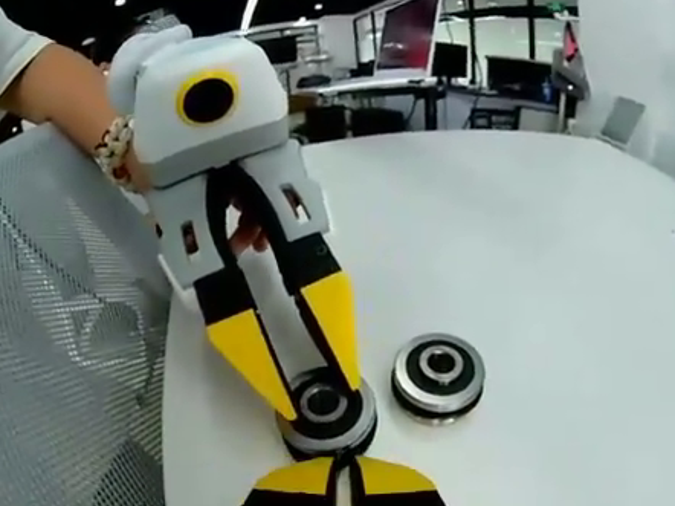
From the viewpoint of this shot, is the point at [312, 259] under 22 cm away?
yep
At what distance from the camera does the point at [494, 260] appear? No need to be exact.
It's roughly 21 cm from the lens.
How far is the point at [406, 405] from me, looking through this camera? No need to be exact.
12 cm.
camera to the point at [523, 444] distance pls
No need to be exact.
It's about 10 cm away.
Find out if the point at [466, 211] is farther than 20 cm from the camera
yep
